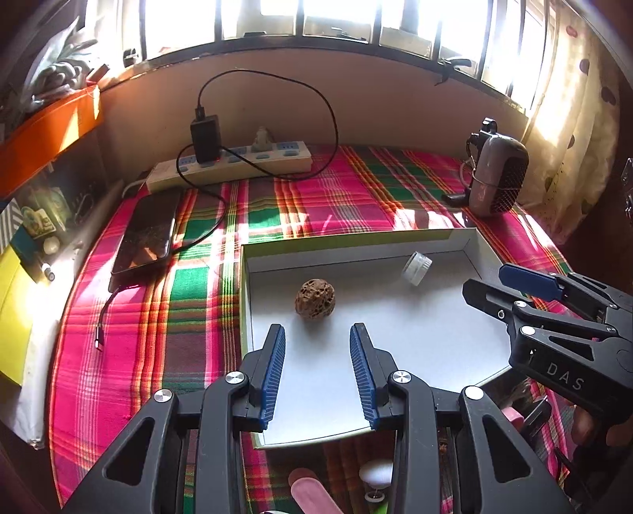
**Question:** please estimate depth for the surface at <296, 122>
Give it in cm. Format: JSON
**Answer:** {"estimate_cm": 38.9}

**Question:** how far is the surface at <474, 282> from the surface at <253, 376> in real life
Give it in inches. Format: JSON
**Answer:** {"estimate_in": 5.4}

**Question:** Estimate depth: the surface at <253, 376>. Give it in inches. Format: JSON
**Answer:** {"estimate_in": 3.1}

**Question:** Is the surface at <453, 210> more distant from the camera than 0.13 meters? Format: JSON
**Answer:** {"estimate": true}

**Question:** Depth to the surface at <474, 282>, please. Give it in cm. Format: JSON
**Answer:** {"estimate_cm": 13.3}

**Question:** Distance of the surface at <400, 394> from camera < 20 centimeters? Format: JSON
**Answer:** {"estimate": true}

